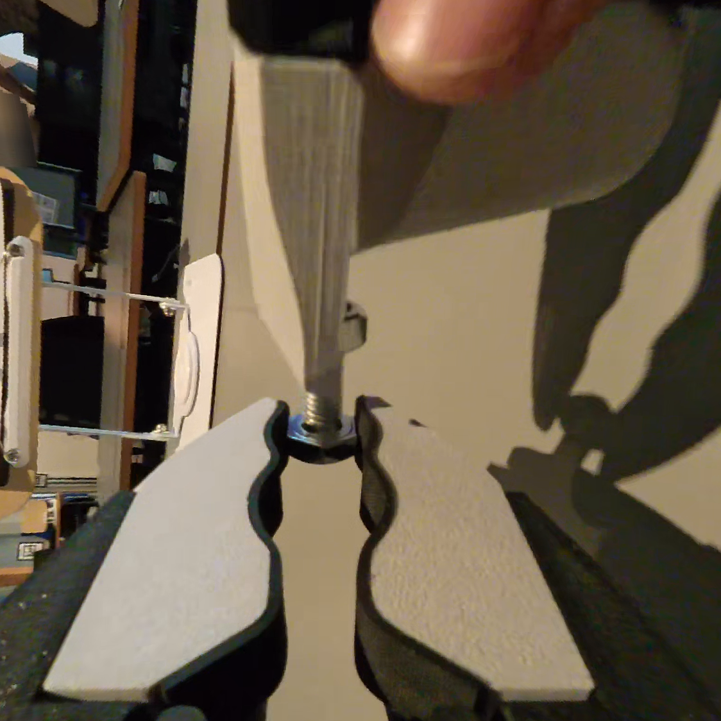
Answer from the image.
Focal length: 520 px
Is the separation between the surface at (108, 144) and the camera under 100 cm? (Y/N)
Answer: N.
Check the photo: how much farther is the surface at (208, 198) than the surface at (249, 382)?
Answer: 14.9 cm.
Judging from the image, how far is the surface at (249, 382) from the surface at (208, 198)?
Answer: 23.7 cm.
Which of the surface at (171, 522) and the surface at (104, 647) is at the greater distance from the camera?
Answer: The surface at (171, 522).
How far from the camera would you say the surface at (254, 705) is?
Answer: 6.7 cm.
Distance from the surface at (254, 705) to the surface at (127, 621)?
Answer: 2.2 cm.
Camera distance of the surface at (127, 621)?
Answer: 6.4 cm.
